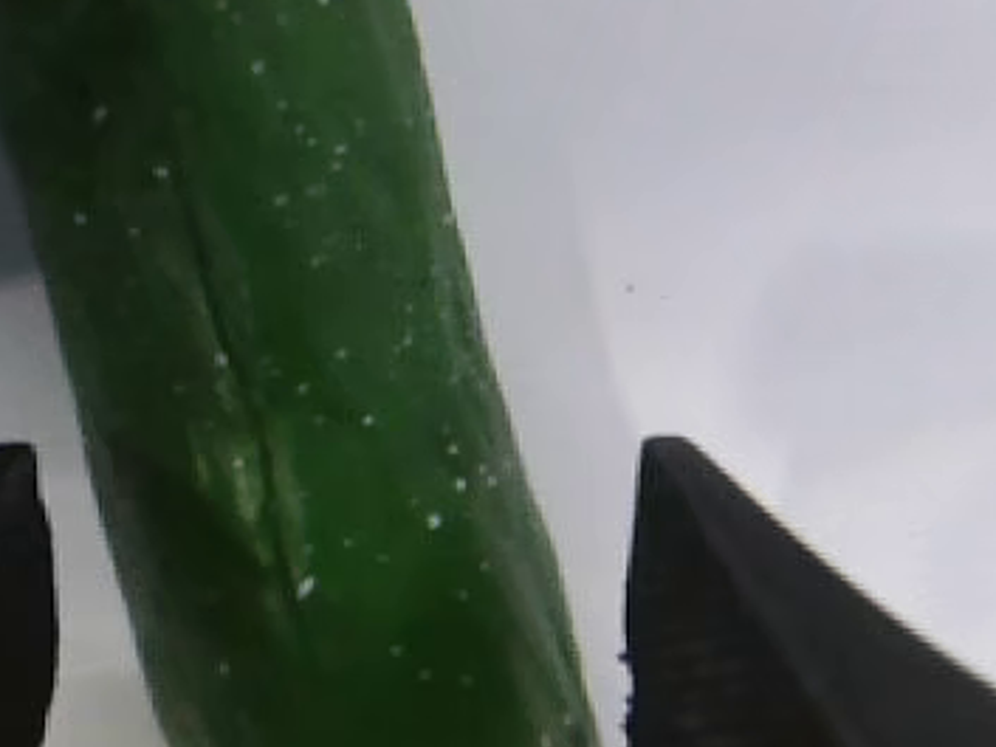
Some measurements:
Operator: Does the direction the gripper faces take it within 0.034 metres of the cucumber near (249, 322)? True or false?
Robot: True.
